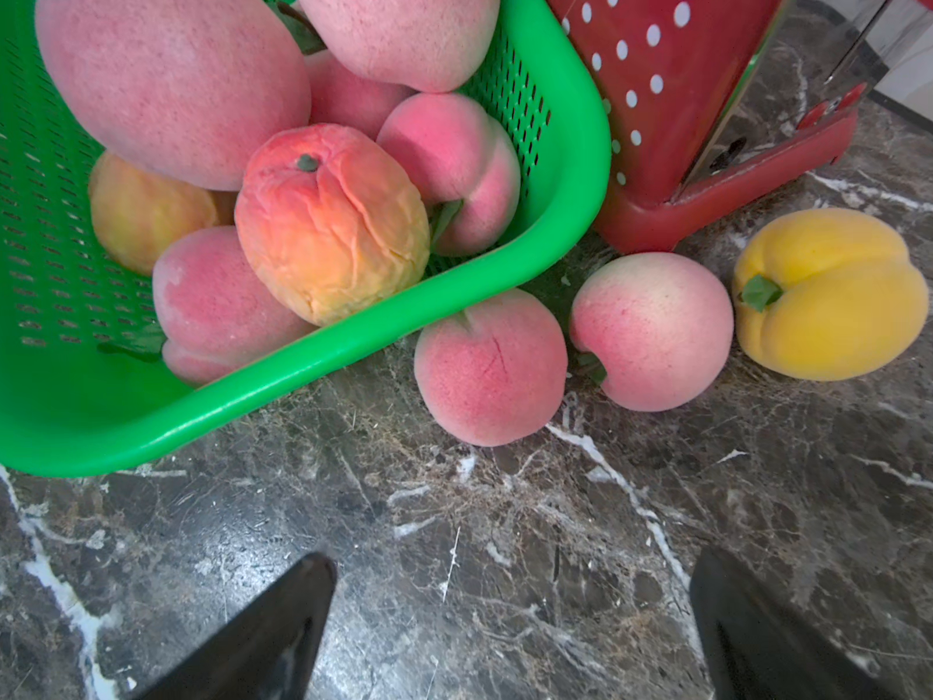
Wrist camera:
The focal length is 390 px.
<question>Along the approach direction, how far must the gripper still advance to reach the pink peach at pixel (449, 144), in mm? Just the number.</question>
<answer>135</answer>
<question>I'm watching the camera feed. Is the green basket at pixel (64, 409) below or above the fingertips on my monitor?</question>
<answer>above</answer>
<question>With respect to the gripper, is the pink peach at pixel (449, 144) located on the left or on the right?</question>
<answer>left</answer>
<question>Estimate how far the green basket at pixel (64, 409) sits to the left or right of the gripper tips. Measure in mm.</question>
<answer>168 left</answer>
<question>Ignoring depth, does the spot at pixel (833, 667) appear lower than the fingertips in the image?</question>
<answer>yes</answer>
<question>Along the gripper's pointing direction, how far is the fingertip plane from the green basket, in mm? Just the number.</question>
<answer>56</answer>
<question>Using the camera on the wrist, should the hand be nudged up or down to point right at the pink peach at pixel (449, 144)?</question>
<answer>up</answer>
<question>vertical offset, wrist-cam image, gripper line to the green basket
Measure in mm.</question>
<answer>4 up</answer>
